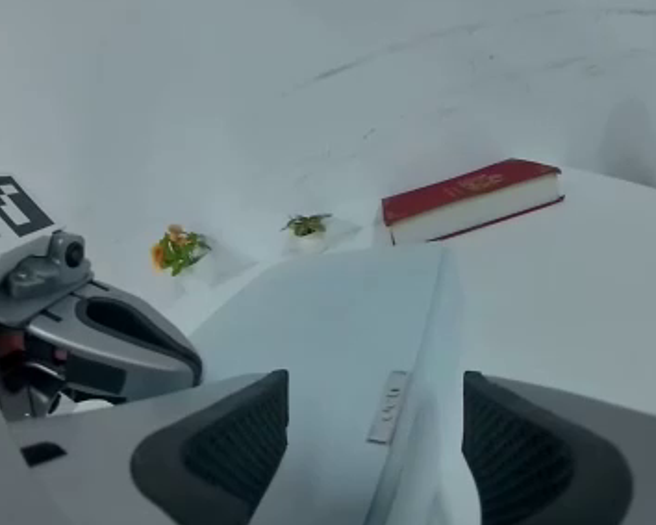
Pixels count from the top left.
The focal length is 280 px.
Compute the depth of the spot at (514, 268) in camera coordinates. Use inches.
9.7 inches
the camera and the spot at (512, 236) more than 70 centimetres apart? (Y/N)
N
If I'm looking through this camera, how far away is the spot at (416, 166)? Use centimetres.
48.9 centimetres
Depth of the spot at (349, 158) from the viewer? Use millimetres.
506 millimetres
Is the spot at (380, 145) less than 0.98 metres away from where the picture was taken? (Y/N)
Y
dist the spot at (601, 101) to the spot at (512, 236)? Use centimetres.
44.5 centimetres
